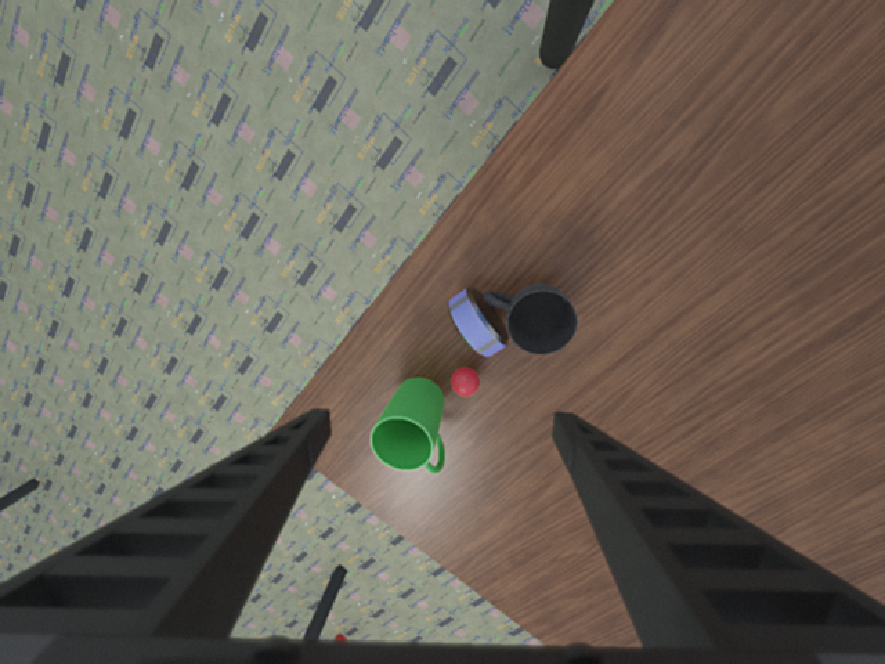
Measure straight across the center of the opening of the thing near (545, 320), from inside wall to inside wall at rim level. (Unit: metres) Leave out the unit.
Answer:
0.08
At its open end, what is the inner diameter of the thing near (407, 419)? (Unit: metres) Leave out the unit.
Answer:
0.08
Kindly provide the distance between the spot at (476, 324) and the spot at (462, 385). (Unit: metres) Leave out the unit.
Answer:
0.11
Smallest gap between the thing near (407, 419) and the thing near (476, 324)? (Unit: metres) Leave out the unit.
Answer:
0.10
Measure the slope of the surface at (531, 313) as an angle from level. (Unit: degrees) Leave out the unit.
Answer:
0
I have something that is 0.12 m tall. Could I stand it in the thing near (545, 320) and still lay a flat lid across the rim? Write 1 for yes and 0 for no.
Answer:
0
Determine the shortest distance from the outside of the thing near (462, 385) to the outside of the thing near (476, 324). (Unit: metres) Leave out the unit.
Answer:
0.04
